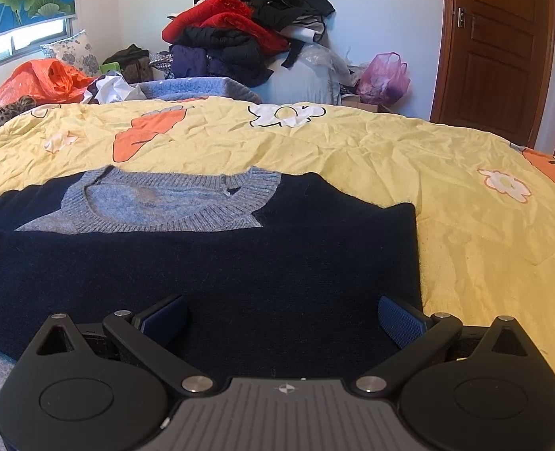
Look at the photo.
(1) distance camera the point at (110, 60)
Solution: Around 186.4 centimeters.
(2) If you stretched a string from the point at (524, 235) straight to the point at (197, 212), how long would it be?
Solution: Around 25.8 centimeters.
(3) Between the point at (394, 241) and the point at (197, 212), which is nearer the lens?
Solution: The point at (394, 241).
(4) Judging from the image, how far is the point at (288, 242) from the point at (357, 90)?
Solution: Around 166.0 centimeters.
